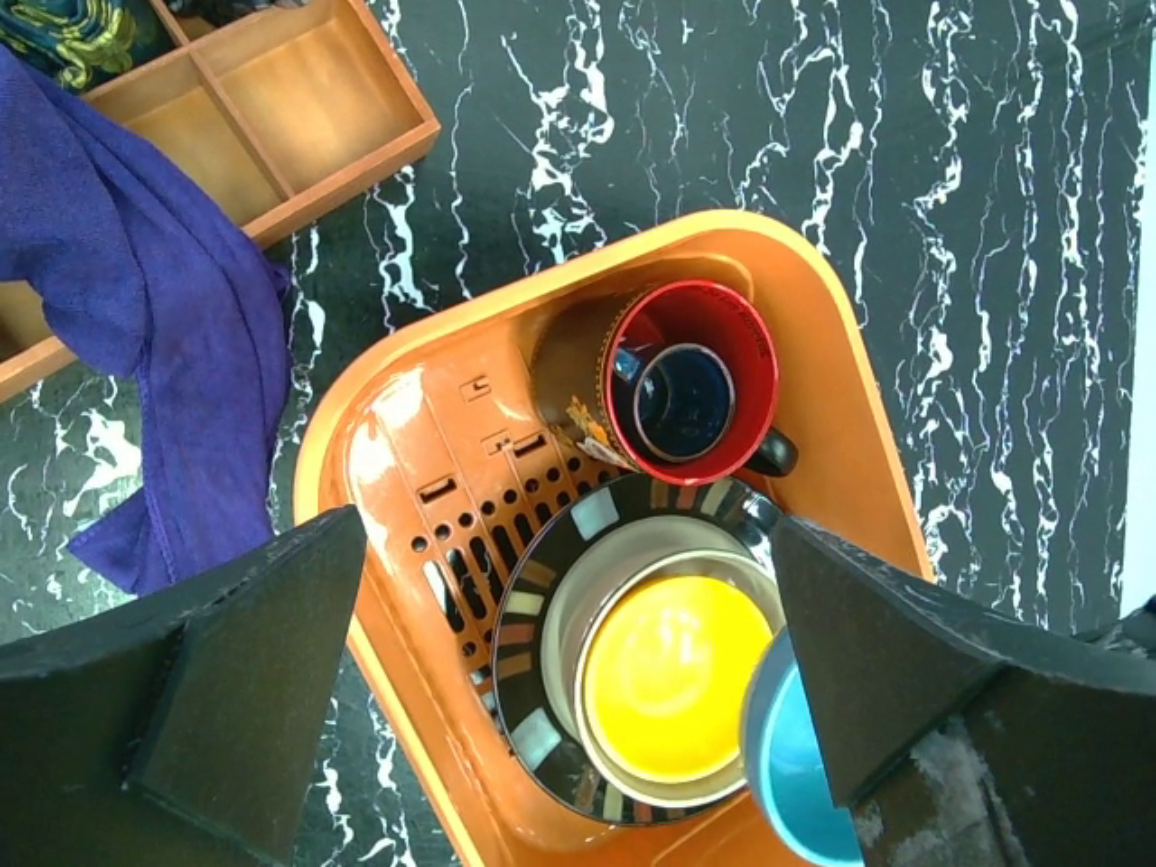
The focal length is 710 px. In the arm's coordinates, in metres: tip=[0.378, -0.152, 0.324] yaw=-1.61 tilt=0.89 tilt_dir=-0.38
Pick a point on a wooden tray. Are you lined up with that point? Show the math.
Wooden tray: pixel (291, 109)
Where the gripper would land if it went straight down: (392, 451)
Error right in the image ~ -0.056 m
Error up in the image ~ 0.197 m
Image right, in the arm's axes = (cos(yaw), sin(yaw)) = (cos(-1.61), sin(-1.61)) = (-0.039, -0.999)
Image up, in the arm's axes = (-sin(yaw), cos(yaw)) = (0.999, -0.039)
Move = error right * image right + error up * image up = -0.056 * (-0.039, -0.999) + 0.197 * (0.999, -0.039) = (0.199, 0.048) m
Goal = tip + move = (0.378, -0.152) + (0.199, 0.048) = (0.577, -0.104) m
Length of the move = sqrt(0.199**2 + 0.048**2) = 0.205 m
Lined up (within 0.02 m)? 0.205 >= 0.02, so no
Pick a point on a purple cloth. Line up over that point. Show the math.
Purple cloth: pixel (127, 307)
Where the gripper would land if it went straight down: (392, 451)
Error right in the image ~ -0.126 m
Error up in the image ~ 0.071 m
Image right, in the arm's axes = (cos(yaw), sin(yaw)) = (cos(-1.61), sin(-1.61)) = (-0.039, -0.999)
Image up, in the arm's axes = (-sin(yaw), cos(yaw)) = (0.999, -0.039)
Move = error right * image right + error up * image up = -0.126 * (-0.039, -0.999) + 0.071 * (0.999, -0.039) = (0.076, 0.123) m
Goal = tip + move = (0.378, -0.152) + (0.076, 0.123) = (0.454, -0.029) m
Length of the move = sqrt(0.076**2 + 0.123**2) = 0.145 m
Lined up to begin with (within 0.02 m)? 0.145 >= 0.02, so no
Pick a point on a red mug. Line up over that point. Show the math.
Red mug: pixel (748, 347)
Where the gripper would land if it went straight down: (392, 451)
Error right in the image ~ 0.174 m
Error up in the image ~ 0.061 m
Image right, in the arm's axes = (cos(yaw), sin(yaw)) = (cos(-1.61), sin(-1.61)) = (-0.039, -0.999)
Image up, in the arm's axes = (-sin(yaw), cos(yaw)) = (0.999, -0.039)
Move = error right * image right + error up * image up = 0.174 * (-0.039, -0.999) + 0.061 * (0.999, -0.039) = (0.054, -0.176) m
Goal = tip + move = (0.378, -0.152) + (0.054, -0.176) = (0.432, -0.328) m
Length of the move = sqrt(0.054**2 + (-0.176)**2) = 0.184 m
Lined up to begin with (within 0.02 m)? 0.184 >= 0.02, so no
